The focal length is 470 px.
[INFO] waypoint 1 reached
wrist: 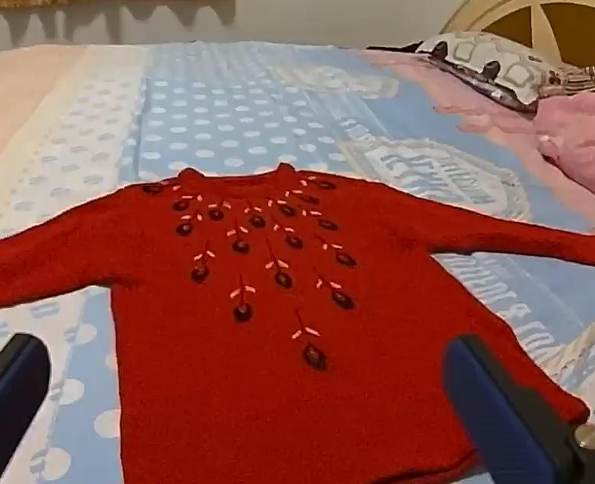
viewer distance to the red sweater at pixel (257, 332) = 415mm.
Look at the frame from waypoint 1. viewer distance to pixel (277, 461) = 297mm.
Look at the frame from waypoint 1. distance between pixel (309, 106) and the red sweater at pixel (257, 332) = 686mm.
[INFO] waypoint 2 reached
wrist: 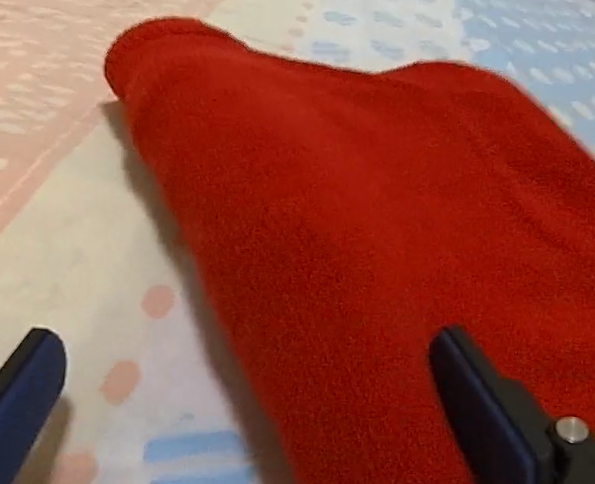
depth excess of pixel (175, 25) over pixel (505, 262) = 46mm.
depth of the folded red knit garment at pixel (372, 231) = 116mm.
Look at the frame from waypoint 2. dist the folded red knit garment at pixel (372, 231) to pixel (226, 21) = 240mm.
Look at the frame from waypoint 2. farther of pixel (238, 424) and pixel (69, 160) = Pixel (69, 160).
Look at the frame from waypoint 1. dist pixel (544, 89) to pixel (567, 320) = 948mm.
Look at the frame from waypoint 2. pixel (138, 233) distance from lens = 156mm.
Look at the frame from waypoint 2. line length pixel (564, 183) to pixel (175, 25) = 167mm.
